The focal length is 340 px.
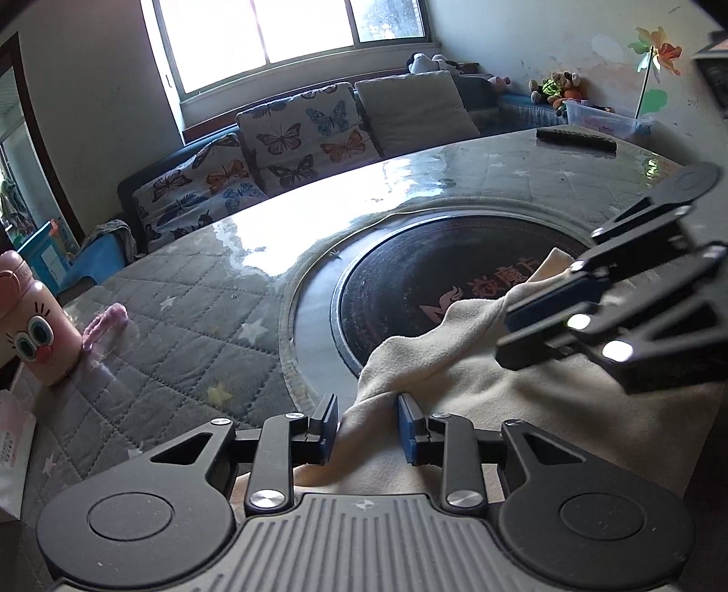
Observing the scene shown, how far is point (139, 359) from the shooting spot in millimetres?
255

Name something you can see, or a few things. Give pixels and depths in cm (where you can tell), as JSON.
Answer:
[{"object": "grey quilted table cover", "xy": [191, 346], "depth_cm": 25.4}, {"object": "cream garment", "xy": [523, 410], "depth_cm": 14.1}, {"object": "pink strap", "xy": [105, 324], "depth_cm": 28.2}, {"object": "black round hob", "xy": [410, 283], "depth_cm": 26.3}, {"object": "dark remote", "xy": [576, 137], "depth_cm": 47.8}, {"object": "pink cartoon bottle", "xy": [32, 328]}]

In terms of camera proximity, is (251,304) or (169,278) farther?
(169,278)

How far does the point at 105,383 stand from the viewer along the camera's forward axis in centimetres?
23.9

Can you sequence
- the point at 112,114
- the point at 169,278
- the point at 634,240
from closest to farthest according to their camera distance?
the point at 634,240 → the point at 169,278 → the point at 112,114

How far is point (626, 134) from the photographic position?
101.1cm

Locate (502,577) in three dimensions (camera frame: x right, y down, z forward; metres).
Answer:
(0.021, 0.041, 0.039)

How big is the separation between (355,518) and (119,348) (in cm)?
33.1

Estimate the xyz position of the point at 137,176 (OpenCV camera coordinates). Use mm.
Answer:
(-1199, -749, 1344)

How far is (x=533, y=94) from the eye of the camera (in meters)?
1.457

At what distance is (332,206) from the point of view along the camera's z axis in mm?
401

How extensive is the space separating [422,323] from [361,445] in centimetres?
10.8

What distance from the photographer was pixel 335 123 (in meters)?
1.502

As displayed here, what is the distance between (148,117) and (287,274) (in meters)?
1.805

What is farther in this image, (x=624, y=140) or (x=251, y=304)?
(x=624, y=140)

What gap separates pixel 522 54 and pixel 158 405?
8.137 feet

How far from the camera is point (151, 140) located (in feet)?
4.467

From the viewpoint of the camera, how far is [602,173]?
1.224ft
